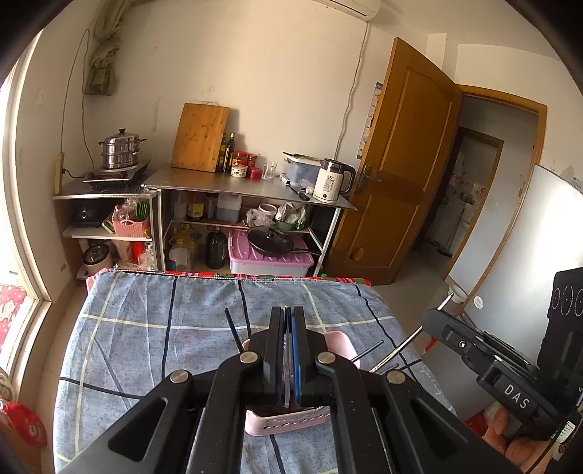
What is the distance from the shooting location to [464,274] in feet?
7.028

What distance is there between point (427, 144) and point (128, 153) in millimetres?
1946

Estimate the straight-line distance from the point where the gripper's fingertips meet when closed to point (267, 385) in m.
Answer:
0.063

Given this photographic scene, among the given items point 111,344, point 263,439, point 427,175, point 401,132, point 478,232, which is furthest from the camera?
point 478,232

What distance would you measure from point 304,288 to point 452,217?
3.716 m

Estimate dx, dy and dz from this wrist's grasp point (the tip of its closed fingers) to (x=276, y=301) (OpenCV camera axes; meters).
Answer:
(-0.029, 0.073, 0.387)

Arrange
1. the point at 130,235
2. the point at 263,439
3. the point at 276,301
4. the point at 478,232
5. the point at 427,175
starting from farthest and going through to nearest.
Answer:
1. the point at 478,232
2. the point at 427,175
3. the point at 130,235
4. the point at 276,301
5. the point at 263,439

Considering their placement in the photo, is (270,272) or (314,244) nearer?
(270,272)

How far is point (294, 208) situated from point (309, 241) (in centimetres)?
26.5

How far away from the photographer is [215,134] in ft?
3.960

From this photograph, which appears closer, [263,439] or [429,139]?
[263,439]

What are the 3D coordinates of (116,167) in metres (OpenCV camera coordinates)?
(-0.945, -0.480, 0.885)

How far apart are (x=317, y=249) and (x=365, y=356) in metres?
1.128

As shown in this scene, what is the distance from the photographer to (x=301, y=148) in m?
1.464

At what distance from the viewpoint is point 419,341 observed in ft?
4.741

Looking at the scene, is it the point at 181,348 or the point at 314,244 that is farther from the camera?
the point at 314,244

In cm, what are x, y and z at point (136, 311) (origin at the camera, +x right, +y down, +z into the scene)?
(-31.9, 11.8, 37.9)

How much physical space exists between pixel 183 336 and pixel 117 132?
150.1 cm

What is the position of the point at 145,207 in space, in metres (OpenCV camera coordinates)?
(-0.778, -0.258, 1.017)

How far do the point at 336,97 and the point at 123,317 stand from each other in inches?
67.15

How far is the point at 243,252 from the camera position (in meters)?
1.352

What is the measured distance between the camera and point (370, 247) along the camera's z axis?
1667 mm

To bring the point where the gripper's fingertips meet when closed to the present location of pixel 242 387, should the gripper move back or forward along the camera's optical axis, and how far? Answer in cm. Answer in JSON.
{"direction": "back", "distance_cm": 6.5}

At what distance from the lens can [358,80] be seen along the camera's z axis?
1220 millimetres

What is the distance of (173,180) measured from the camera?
1042mm

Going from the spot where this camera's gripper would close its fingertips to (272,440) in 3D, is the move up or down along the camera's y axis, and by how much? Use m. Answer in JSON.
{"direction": "down", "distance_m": 0.246}

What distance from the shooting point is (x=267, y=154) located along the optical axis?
1.430 m
